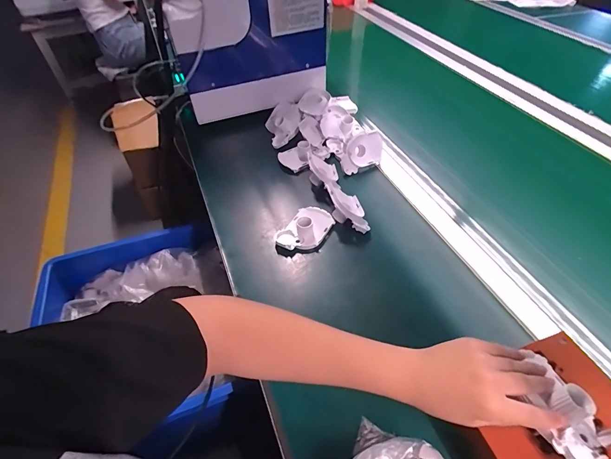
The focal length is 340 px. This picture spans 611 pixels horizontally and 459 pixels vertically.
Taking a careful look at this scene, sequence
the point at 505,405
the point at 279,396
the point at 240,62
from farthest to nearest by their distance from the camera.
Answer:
the point at 240,62
the point at 279,396
the point at 505,405

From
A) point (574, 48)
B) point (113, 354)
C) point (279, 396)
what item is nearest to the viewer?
point (113, 354)

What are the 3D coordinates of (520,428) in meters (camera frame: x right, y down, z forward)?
(0.200, 0.185, 0.316)

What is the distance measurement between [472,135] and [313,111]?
0.91 meters

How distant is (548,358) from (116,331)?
0.42 meters

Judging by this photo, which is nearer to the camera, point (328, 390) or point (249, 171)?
point (328, 390)

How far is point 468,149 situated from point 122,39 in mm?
1524

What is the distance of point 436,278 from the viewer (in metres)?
0.53

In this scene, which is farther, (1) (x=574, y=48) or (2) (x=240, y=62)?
(1) (x=574, y=48)

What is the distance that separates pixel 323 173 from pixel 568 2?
1.30 metres

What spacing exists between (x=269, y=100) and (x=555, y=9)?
1213 millimetres

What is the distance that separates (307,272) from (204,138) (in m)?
0.44

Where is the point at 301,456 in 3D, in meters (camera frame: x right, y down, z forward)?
(-0.005, 0.243, 0.364)

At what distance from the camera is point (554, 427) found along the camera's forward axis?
29.6 cm

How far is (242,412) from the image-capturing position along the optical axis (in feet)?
1.98

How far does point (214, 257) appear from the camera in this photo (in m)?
0.79

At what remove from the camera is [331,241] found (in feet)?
1.87

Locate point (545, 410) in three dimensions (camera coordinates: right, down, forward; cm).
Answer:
(21.1, 16.0, 30.0)

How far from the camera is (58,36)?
5.407ft

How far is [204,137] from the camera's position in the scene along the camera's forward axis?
78.5 cm

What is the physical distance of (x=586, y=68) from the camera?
1.52 meters

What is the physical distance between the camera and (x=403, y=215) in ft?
2.06
